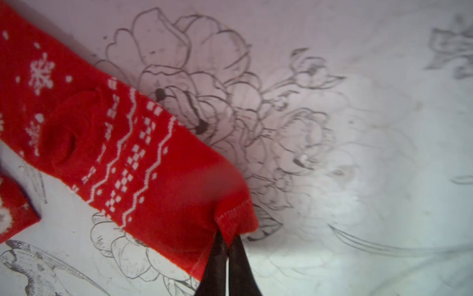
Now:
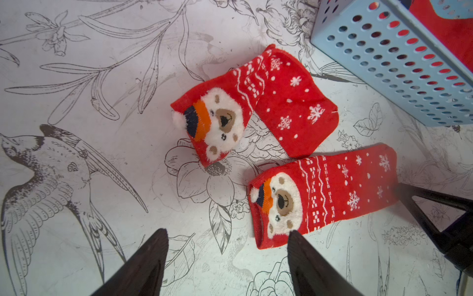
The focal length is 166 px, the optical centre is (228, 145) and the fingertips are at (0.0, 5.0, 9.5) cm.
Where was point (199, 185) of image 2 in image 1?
[141, 262]
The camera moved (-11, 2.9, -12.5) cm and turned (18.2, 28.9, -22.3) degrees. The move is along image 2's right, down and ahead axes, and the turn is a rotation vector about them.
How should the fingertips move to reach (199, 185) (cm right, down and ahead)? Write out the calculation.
In image 1: (141, 262)
Lens distortion: small
Without the rotation = (141, 262) rotated by (-18.2, -28.9, 22.3) degrees = (-319, 428)
Disparity in x = -319 - 199 = -518 px
Pixels from centre = -319 - 228 = -547 px
Depth = (focal length * move right - pixels from centre * move ahead) / disparity = (166 * (-11) - (-547) * (-12.5)) / (-518) = (-1826 - 6837.5) / (-518) = -8663.5 / (-518) = 16.7 cm
Right of the camera ≈ -2.9 cm
Down from the camera ≈ 3.8 cm
From the fingertips = (right, down, depth) - fingertips = (-2.9, 3.8, 16.7) - (0.0, 5.0, 9.5) = (-2.9, -1.2, 7.2) cm
Between the fingers? no
